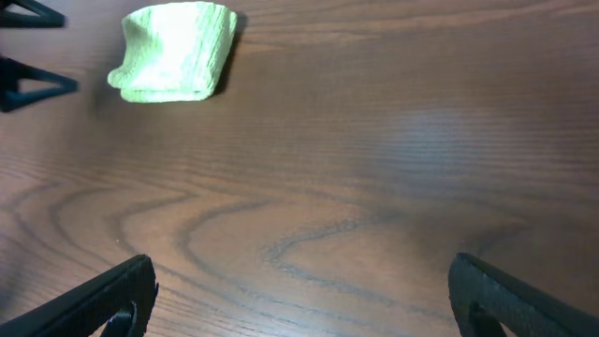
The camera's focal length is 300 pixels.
Question: How far is the fingertip position from the cloth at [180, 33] (millimeters)? A rough figure will do.
Answer: 354

